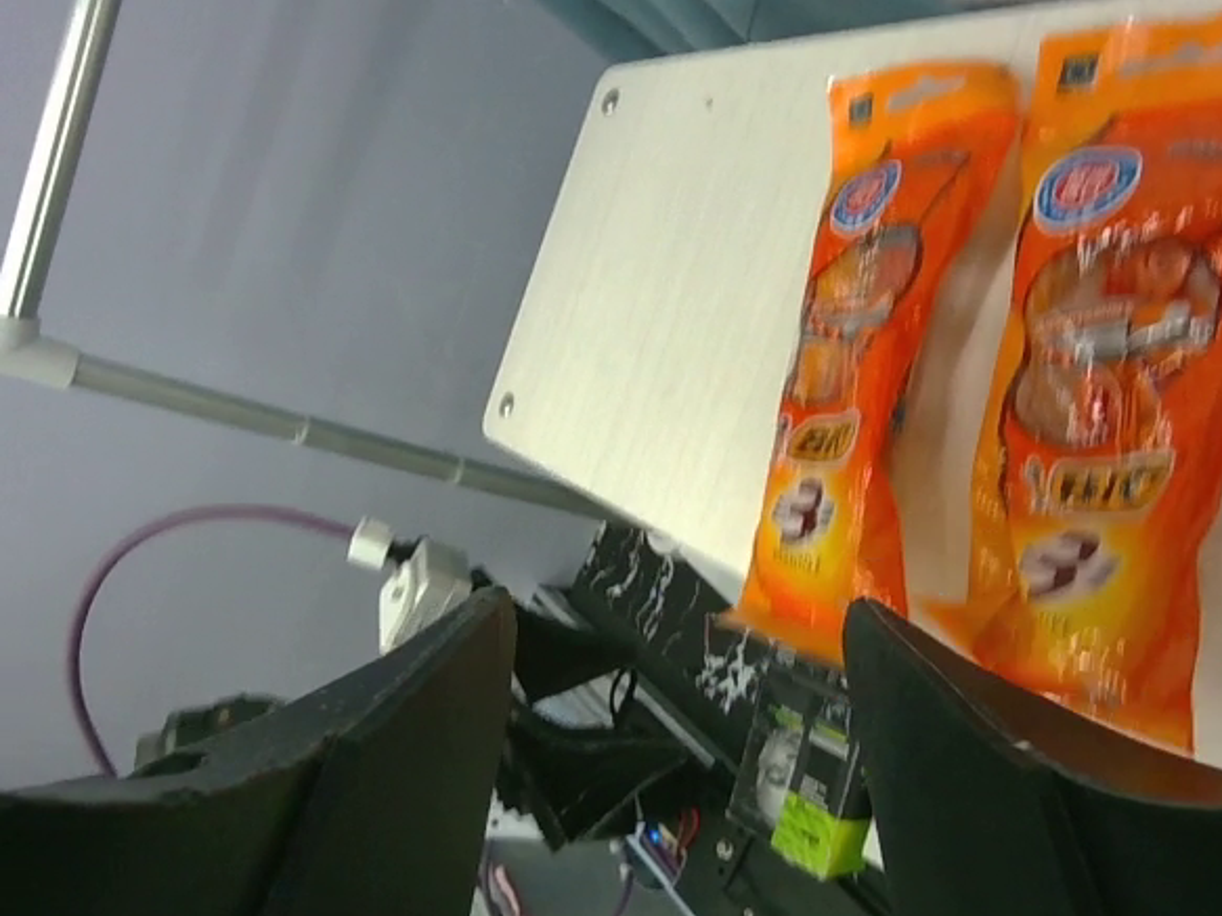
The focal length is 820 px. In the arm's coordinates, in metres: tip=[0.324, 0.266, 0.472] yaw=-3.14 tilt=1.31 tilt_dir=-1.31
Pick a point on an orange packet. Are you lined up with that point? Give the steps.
Orange packet: pixel (925, 133)
Spot straight below the gripper: (955, 666)
Offset right in the picture: about 0.024 m (measured in the arm's xy plane; from this camera angle, the point appears left of the landing spot)
Offset up in the picture: about 0.149 m
Picture right, in the arm's axes = (cos(yaw), sin(yaw)) = (cos(-3.14), sin(-3.14)) = (-1.000, -0.002)
Picture up, in the arm's axes = (-sin(yaw), cos(yaw)) = (0.002, -1.000)
Move = offset right * picture right + offset up * picture up = 0.024 * (-1.000, -0.002) + 0.149 * (0.002, -1.000) = (-0.024, -0.149) m
Goal = tip + move = (0.324, 0.266) + (-0.024, -0.149) = (0.300, 0.117) m
Distance to move = sqrt((-0.024)^2 + (-0.149)^2) = 0.151 m
Lined up (within 0.02 m)? 0.151 >= 0.02, so no
